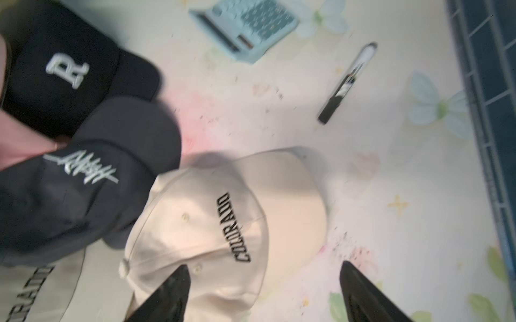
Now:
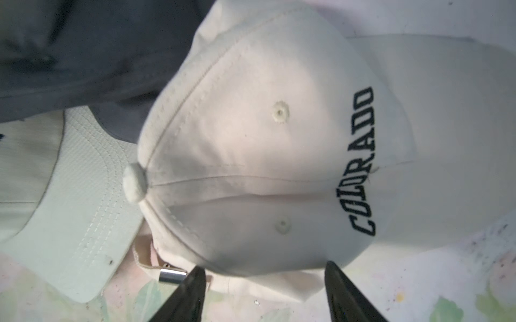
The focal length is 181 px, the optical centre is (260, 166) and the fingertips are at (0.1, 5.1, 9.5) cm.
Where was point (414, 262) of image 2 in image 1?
[305, 273]
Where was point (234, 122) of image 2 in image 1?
[167, 227]
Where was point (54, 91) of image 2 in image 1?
[88, 237]
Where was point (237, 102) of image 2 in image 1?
[167, 218]
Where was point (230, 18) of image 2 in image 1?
[160, 185]
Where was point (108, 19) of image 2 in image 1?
[110, 197]
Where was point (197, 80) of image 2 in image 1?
[147, 216]
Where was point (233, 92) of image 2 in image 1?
[163, 215]
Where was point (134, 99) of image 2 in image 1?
[124, 228]
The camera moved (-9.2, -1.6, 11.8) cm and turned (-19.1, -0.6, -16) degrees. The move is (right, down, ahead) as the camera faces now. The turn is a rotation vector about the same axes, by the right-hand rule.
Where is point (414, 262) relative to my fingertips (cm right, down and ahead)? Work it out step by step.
Same point in image 1: (305, 273)
Lens distortion: small
With the camera's turn undone = (305, 273) rotated by (19.1, 0.6, 16) degrees = (282, 211)
Disparity in x = 282 - 414 = -132 px
Pixels from centre = 282 - 260 = 22 px
Depth = (focal length × move right - pixels from centre × move ahead) / disparity = (181 × (-9.2) - 22 × 11.8) / (-132) = (-1665.2 - 259.6) / (-132) = -1924.8 / (-132) = 14.6 cm
Right of the camera ≈ 12.4 cm
Down from the camera ≈ 7.2 cm
From the fingertips = (right, down, depth) - fingertips = (12.4, 7.2, 14.6) - (0.1, 5.1, 9.5) = (12.3, 2.1, 5.1) cm
Would the fingertips close on that exact spot? no
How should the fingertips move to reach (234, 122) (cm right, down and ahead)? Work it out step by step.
Same point in image 1: (167, 227)
Lens distortion: small
With the camera's turn undone = (167, 227) rotated by (19.1, 0.6, 16) degrees = (168, 139)
Disparity in x = 168 - 234 = -66 px
Pixels from centre = 168 - 260 = -92 px
Depth = (focal length × move right - pixels from centre × move ahead) / disparity = (181 × (-9.2) - (-92) × 11.8) / (-66) = (-1665.2 - (-1085.6)) / (-66) = -579.6 / (-66) = 8.8 cm
Right of the camera ≈ -1.2 cm
Down from the camera ≈ -2.0 cm
From the fingertips = (right, down, depth) - fingertips = (-1.2, -2.0, 8.8) - (0.1, 5.1, 9.5) = (-1.3, -7.1, -0.7) cm
Would the fingertips close on that exact spot? no
